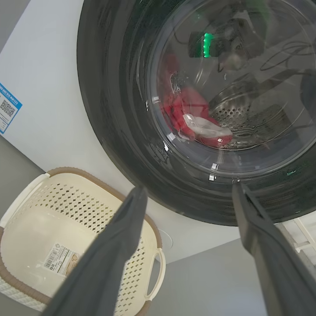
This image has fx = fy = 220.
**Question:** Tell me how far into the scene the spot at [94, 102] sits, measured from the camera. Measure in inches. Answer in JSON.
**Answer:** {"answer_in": 13.5}

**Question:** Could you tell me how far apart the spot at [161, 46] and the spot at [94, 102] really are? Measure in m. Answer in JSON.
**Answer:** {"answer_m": 0.130}

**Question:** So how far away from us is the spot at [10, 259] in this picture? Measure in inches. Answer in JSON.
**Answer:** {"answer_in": 15.8}

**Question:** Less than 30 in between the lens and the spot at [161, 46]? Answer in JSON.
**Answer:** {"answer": true}

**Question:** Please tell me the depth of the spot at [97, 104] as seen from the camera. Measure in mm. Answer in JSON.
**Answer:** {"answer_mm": 342}

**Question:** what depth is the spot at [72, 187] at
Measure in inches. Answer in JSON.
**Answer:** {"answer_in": 18.0}

